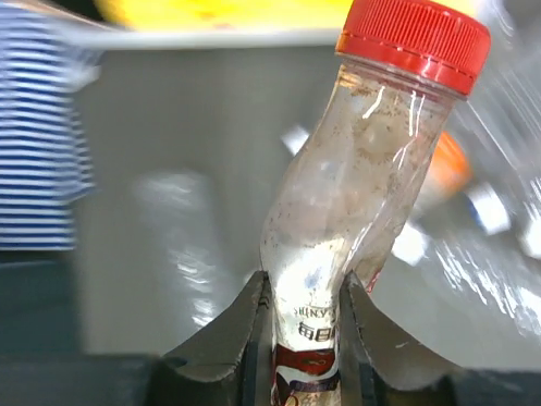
- How much distance separates the camera from the spot at pixel (127, 106) (centimetres)? Leave out the unit.
= 44.7
- how about the spot at pixel (449, 225), is it farther than 88cm from the camera
= no
- Roughly how far is the spot at pixel (85, 306) from the spot at pixel (3, 185) in the actual scene (centimetres)? Leave out the unit.
= 14.6
